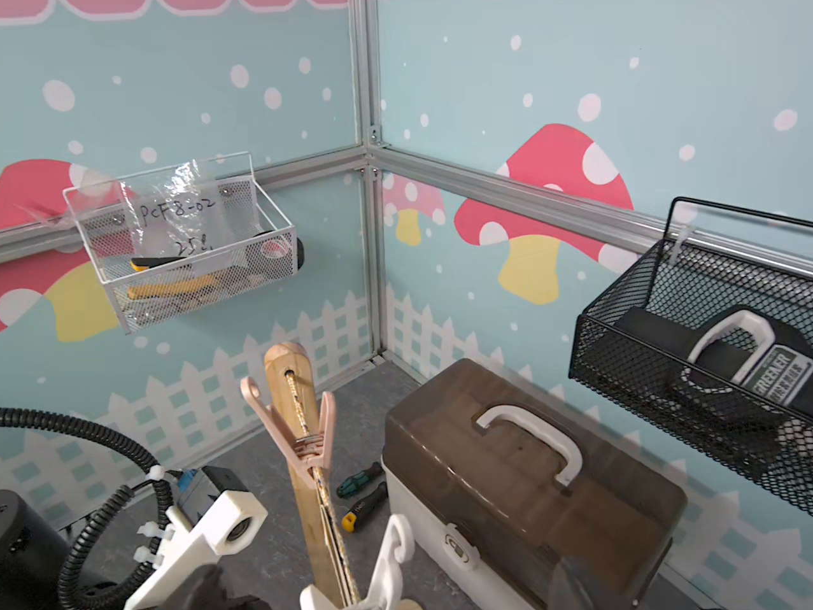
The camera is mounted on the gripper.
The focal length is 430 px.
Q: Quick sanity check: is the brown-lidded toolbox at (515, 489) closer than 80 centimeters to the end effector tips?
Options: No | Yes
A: Yes
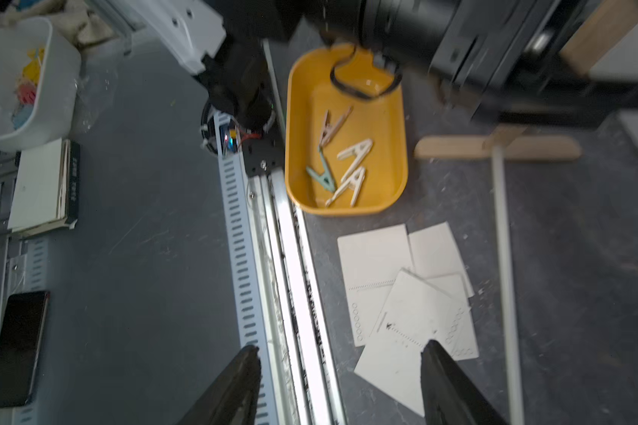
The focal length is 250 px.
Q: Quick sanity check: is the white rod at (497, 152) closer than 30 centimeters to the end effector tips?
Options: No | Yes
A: No
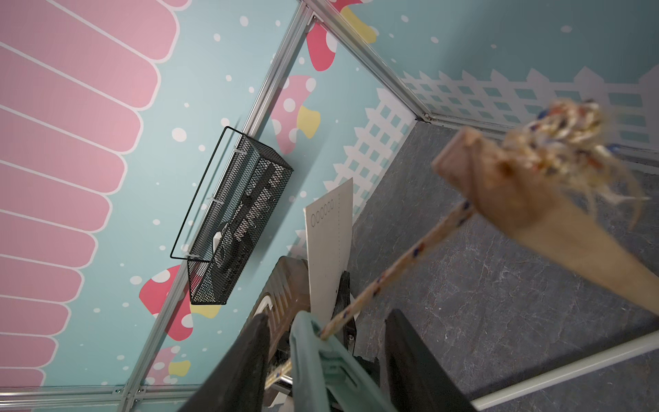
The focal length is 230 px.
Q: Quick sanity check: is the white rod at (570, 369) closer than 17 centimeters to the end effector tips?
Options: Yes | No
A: No
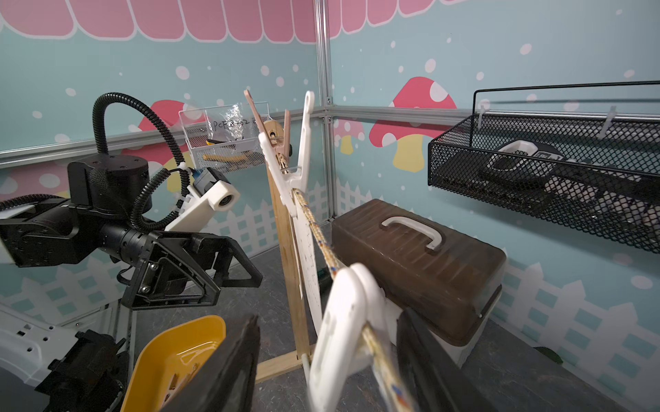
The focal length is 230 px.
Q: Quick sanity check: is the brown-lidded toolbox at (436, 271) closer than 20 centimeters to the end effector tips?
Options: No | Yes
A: No
